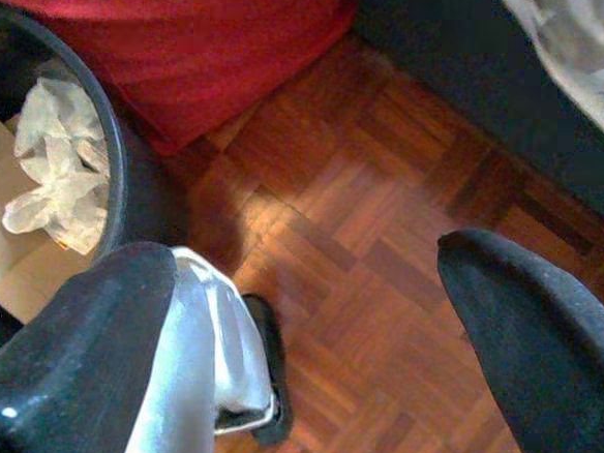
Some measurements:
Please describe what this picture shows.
The picture shows a wooden parquet floor seen between two dark gripper fingers, with a dark round-rimmed container holding crumpled pale material on the left and red fabric at the top.

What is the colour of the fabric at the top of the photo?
Red.

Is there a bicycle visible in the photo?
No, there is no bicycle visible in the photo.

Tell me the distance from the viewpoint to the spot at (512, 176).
Roughly 58.0 cm

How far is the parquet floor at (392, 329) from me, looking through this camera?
Roughly 57.0 cm

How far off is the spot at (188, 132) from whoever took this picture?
Roughly 53.8 cm

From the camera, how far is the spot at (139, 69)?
Roughly 40.6 cm

